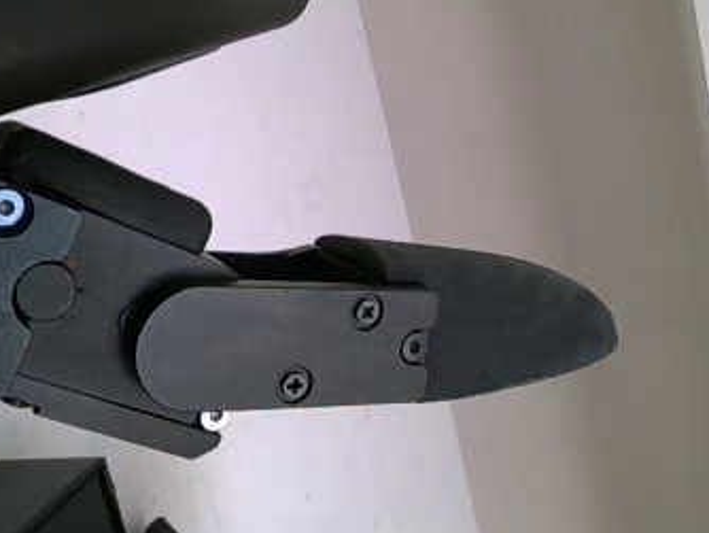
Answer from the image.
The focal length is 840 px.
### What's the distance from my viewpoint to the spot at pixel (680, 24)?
That's 47.7 centimeters.

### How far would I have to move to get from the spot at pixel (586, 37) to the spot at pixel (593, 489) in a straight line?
They're about 29.0 centimeters apart.

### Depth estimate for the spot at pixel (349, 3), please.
The spot at pixel (349, 3) sits about 50.0 centimeters away.

